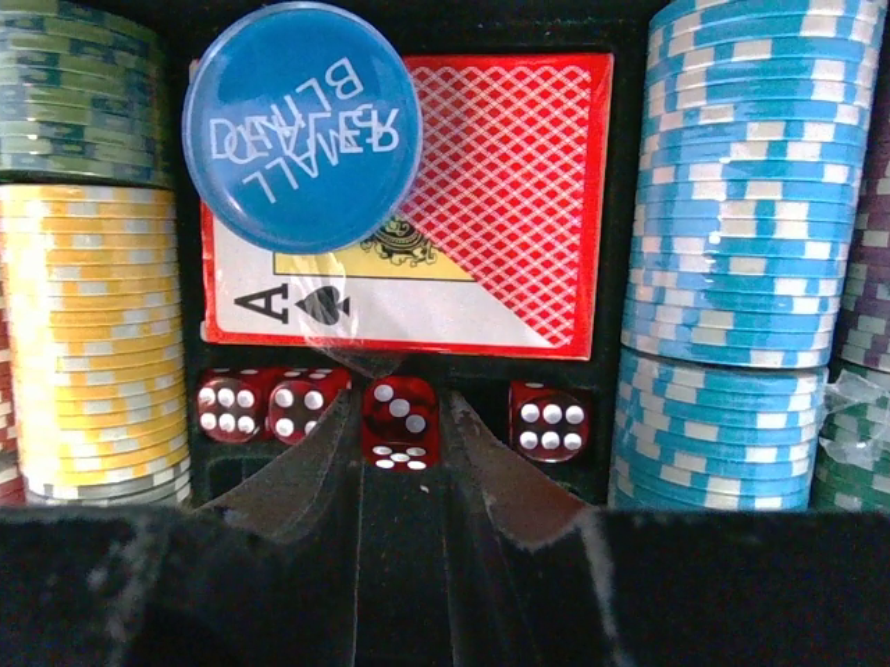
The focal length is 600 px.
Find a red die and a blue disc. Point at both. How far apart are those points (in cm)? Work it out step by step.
Red die: at (548, 410), depth ≈ 13.8 cm
Blue disc: at (302, 124), depth ≈ 12.3 cm
Offset across the image ≈ 8.1 cm
Depth offset = 13.8 - 12.3 = 1.5 cm
Straight-line distance = √(offset across the image² + depth offset²) = √(8.1² + 1.5²) = 8.2 cm
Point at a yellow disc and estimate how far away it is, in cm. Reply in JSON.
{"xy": [7, 193], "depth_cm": 12.5}
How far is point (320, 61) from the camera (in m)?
0.120
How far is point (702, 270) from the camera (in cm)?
11.1
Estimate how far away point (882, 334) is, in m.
0.115
